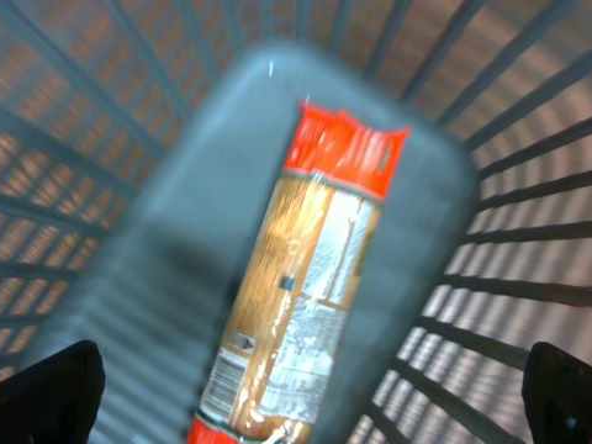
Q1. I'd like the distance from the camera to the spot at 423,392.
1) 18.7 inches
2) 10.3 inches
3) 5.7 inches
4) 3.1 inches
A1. 2

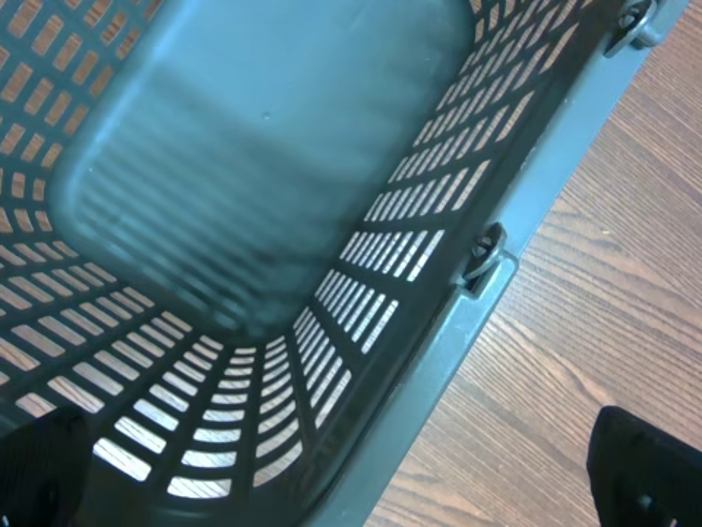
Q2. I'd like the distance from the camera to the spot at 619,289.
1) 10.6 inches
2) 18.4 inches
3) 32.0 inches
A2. 2

